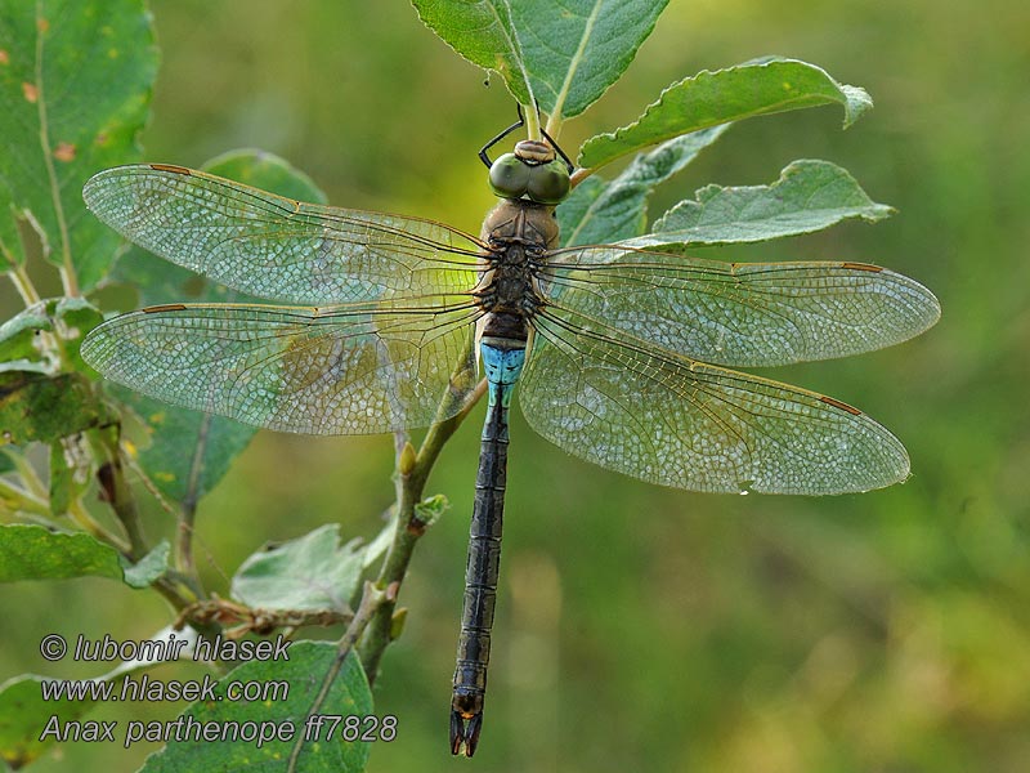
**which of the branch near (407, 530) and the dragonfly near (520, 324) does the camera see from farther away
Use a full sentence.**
Checking the branch near (407, 530) against the dragonfly near (520, 324), the farther from the camera turns out to be the dragonfly.

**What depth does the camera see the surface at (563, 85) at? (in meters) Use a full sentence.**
Measured from the camera, the surface at (563, 85) is 0.176 meters away.

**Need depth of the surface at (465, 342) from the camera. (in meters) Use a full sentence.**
The z-distance from the camera to the surface at (465, 342) is 0.196 meters.

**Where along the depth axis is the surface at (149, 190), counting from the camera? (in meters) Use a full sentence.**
The surface at (149, 190) lies at roughly 0.188 meters from the camera.

